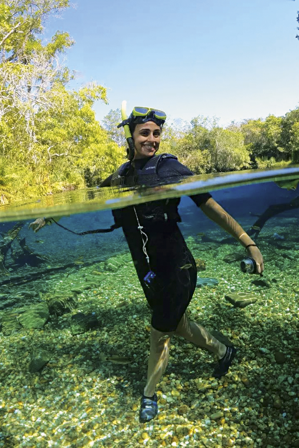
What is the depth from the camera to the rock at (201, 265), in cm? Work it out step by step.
Opposite edges: (199, 259), (199, 271)
Actual size parallel to the image plane: about 22.7 cm
Apparent size = 271 - 259 = 12 px
Focal length: about 320 px
Distance = focal length * actual size / apparent size = 320 * 22.7 / 12 = 605.3 cm
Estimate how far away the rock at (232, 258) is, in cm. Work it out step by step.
Opposite edges: (223, 260), (245, 255)
Actual size parallel to the image plane: about 41.2 cm
Apparent size = sqrt((245 - 223)^2 + (260 - 255)^2) = 23 px
Distance = focal length * actual size / apparent size = 320 * 41.2 / 23 = 573.2 cm
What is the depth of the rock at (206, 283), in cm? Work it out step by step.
Opposite edges: (196, 282), (218, 282)
Actual size parallel to the image plane: about 35.1 cm
Apparent size = 218 - 196 = 22 px
Distance = focal length * actual size / apparent size = 320 * 35.1 / 22 = 510.5 cm
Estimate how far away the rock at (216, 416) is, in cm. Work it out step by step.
Opposite edges: (210, 418), (223, 413)
Actual size parallel to the image plane: about 13.8 cm
Apparent size = sqrt((223 - 210)^2 + (418 - 413)^2) = 14 px
Distance = focal length * actual size / apparent size = 320 * 13.8 / 14 = 315.4 cm
